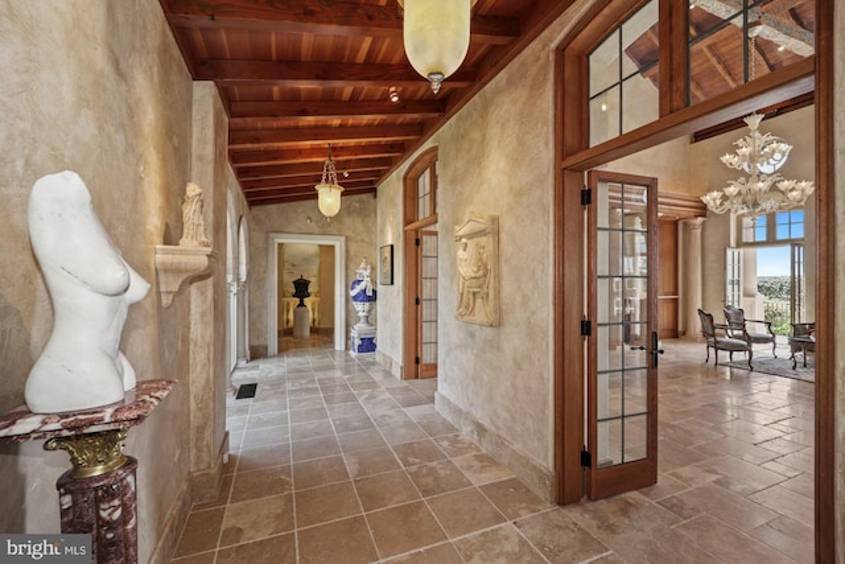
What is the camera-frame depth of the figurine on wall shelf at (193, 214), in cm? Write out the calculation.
Edge pixels: (196, 183), (194, 247)
Physical span across the line of sight ≈ 35.3 cm
Apparent span = √((196 - 194)² + (247 - 183)²) = 64 px
Focal length ≈ 370 px
Depth = focal length · physical span / apparent span = 370 · 35.3 / 64 = 204.1 cm
